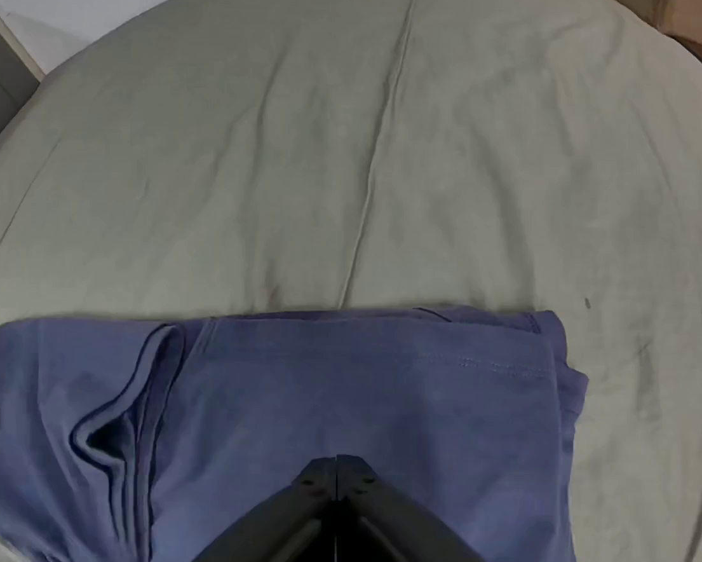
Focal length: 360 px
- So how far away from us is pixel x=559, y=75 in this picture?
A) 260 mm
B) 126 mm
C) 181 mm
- A)
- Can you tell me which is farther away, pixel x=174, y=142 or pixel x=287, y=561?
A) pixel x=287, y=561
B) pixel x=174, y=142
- B)
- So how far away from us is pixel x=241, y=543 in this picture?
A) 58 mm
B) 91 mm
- A)
